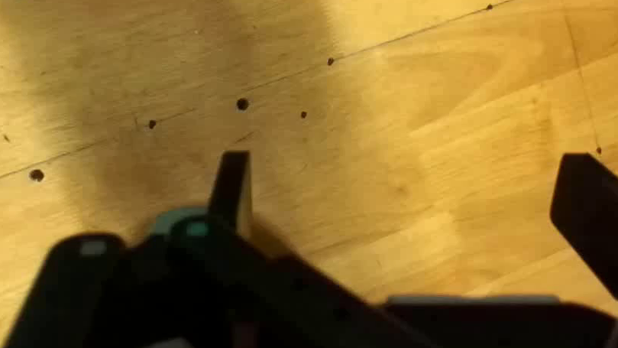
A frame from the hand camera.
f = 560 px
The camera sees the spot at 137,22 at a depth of 16 inches.
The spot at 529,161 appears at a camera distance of 19 inches.
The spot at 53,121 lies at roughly 16 inches from the camera.
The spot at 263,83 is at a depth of 17 inches.
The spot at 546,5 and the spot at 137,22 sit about 13 inches from each other.
